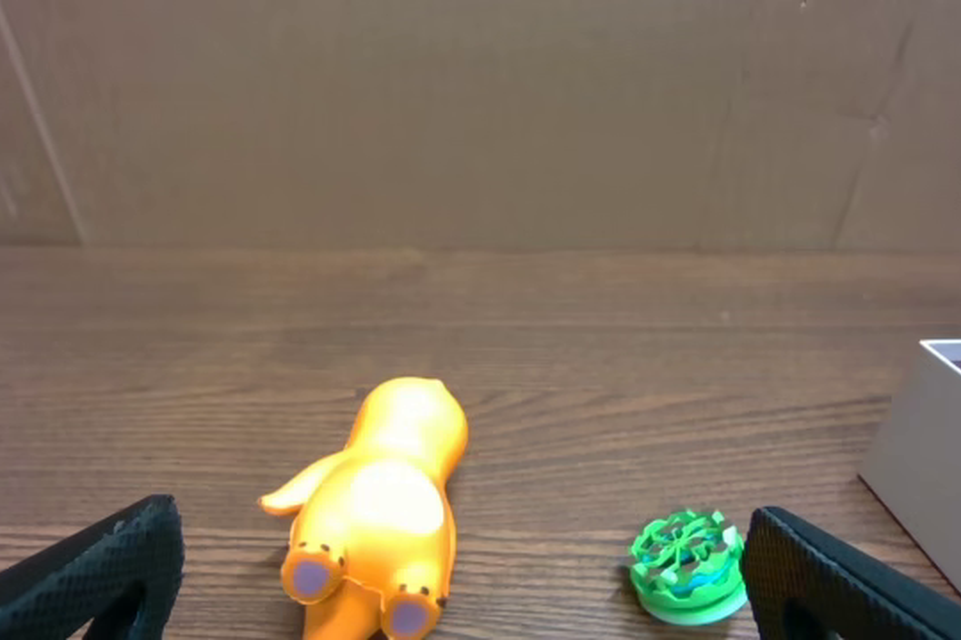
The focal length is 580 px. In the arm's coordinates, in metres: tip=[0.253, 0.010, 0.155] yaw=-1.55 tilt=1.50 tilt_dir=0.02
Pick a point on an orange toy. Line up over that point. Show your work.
Orange toy: at (367, 568)
Spot straight below the gripper: below the image
Error right in the image ≈ -0.036 m
Error up in the image ≈ 0.077 m
Image right, in the arm's axes = (cos(yaw), sin(yaw)) = (cos(-1.55), sin(-1.55)) = (0.021, -1.000)
Image up, in the arm's axes = (-sin(yaw), cos(yaw)) = (1.000, 0.021)
Move = error right × image right + error up × image up = -0.036 × (0.021, -1.000) + 0.077 × (1.000, 0.021) = (0.076, 0.038) m
Target = tip + move = (0.253, 0.010) + (0.076, 0.038) = (0.329, 0.048) m
Distance to move = √(0.076² + 0.038²) = 0.085 m
Lined up to begin with (within 0.02 m)? 0.085 ≥ 0.02, so no
